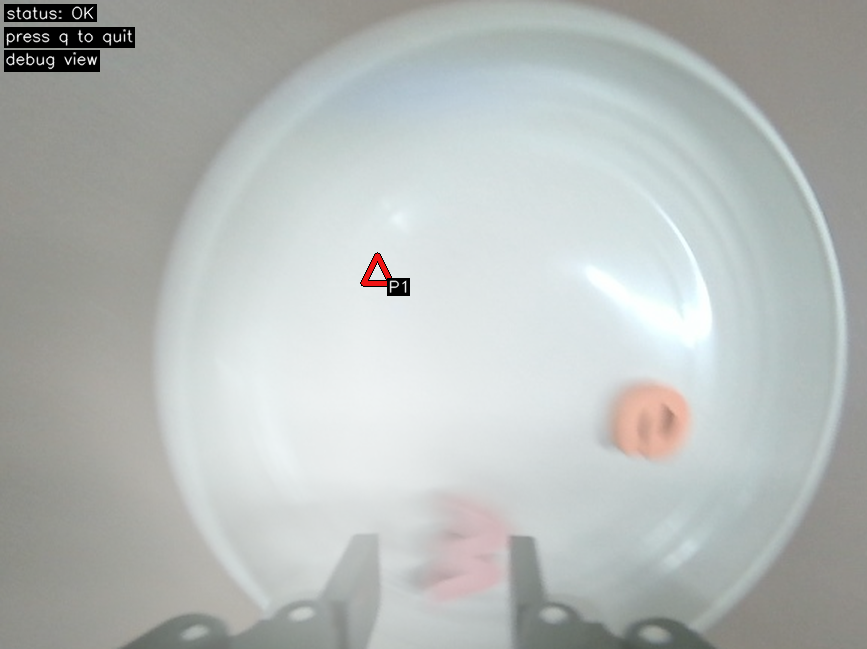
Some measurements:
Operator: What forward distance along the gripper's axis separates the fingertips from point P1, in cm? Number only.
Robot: 1.8
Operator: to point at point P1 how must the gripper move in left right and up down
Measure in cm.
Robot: left 2.1, up 8.5
